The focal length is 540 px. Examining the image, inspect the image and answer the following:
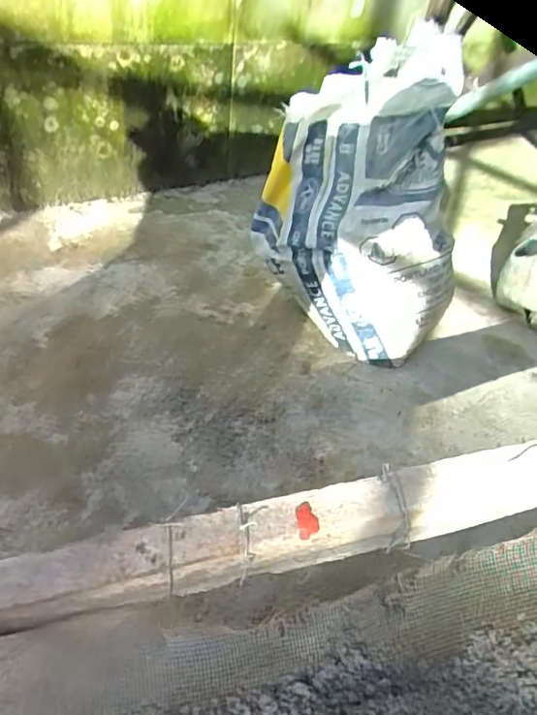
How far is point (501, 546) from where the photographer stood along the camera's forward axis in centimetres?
53.1

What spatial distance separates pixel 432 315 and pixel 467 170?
122.6 centimetres

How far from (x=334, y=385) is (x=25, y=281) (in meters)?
0.655

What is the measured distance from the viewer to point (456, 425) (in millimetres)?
887

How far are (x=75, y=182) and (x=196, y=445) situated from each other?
2.830 feet

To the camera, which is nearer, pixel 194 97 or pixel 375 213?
pixel 375 213

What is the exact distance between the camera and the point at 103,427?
0.813m

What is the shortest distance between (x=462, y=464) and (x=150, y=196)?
4.036ft

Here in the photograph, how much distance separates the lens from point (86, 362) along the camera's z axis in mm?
923

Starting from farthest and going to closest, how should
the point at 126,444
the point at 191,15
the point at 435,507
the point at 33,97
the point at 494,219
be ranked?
1. the point at 494,219
2. the point at 191,15
3. the point at 33,97
4. the point at 126,444
5. the point at 435,507

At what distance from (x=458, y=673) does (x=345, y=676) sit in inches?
4.04

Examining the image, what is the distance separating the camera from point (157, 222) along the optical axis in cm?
139.1

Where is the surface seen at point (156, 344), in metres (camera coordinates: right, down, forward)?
(-0.206, -0.024, 0.996)

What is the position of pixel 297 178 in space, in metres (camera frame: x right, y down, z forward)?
(0.051, -0.320, 0.969)

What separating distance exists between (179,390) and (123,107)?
89.4 centimetres

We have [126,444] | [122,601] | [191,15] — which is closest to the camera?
[122,601]

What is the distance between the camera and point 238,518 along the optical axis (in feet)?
1.536

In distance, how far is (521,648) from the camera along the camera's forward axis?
1.622 ft

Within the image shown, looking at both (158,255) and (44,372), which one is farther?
(158,255)

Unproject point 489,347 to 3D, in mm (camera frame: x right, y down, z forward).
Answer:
(447, -21, 1097)

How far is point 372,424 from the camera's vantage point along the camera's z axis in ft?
2.869

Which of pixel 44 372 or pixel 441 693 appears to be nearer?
pixel 441 693

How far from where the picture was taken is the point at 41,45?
3.808ft
